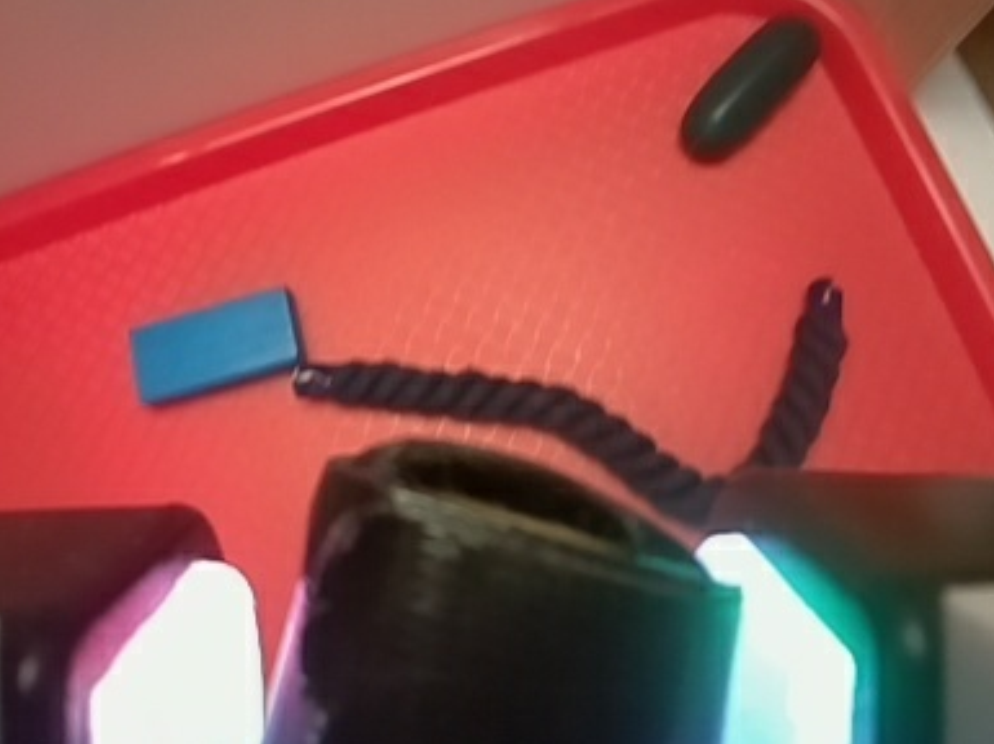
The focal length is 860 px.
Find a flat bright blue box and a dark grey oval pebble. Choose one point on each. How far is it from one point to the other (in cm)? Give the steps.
Flat bright blue box: at (218, 347), depth: about 31.7 cm
Dark grey oval pebble: at (750, 86), depth: about 32.1 cm
Gap in the image plane: about 22.3 cm
Depth gap = 32.1 - 31.7 = 0.4 cm
Straight-line distance = sqrt(gap in the image plane^2 + depth gap^2) = sqrt(22.3^2 + 0.4^2) = 22.3 cm
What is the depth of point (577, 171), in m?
0.336
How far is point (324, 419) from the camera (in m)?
0.316
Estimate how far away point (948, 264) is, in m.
0.305
